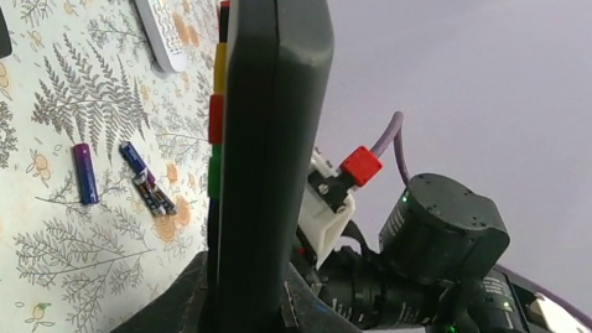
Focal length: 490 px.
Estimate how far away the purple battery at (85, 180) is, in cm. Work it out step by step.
Actual size: about 4.2 cm
Endpoints: (79, 144), (90, 203)
Size in the image = sqrt((90 - 79)^2 + (203 - 144)^2) = 60 px
Distance = focal length * actual size / size in the image = 490 * 4.2 / 60 = 34.3 cm
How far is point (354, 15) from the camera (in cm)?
81.2
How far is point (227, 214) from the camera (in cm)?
7.1
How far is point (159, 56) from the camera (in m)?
0.48
